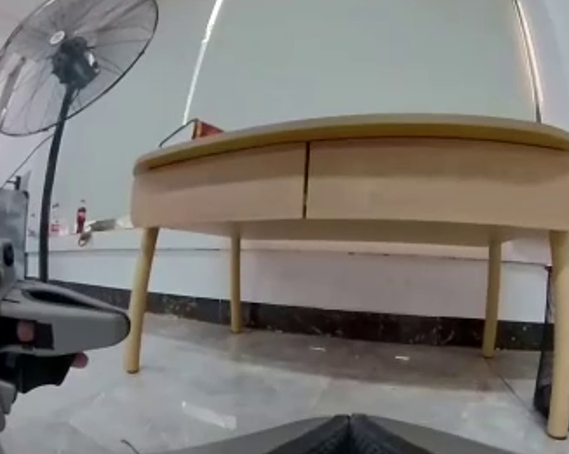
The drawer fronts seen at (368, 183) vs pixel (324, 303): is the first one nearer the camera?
yes
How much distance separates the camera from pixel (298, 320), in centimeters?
86.7 centimeters from the camera.
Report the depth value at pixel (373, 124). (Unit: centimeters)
33.1 centimeters, roughly.
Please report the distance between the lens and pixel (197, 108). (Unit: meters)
Looks like 1.519 meters.
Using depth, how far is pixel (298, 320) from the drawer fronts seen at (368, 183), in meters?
Close to 0.646 meters.
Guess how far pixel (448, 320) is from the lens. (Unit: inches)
25.9 inches, roughly.
